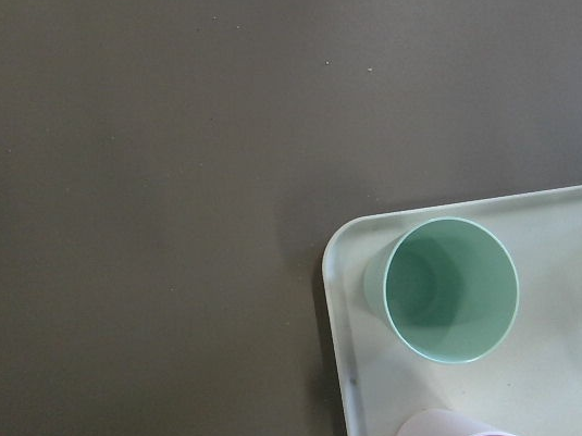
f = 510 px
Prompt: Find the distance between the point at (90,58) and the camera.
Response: That's 343 millimetres.

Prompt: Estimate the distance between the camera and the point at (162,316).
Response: It's 332 millimetres away.

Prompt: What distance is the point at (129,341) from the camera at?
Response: The point at (129,341) sits about 329 millimetres away.

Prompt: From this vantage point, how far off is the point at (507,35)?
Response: The camera is 377 millimetres from the point at (507,35).

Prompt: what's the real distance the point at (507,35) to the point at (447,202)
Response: 139 millimetres or so.

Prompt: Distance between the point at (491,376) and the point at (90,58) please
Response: I get 350 millimetres.

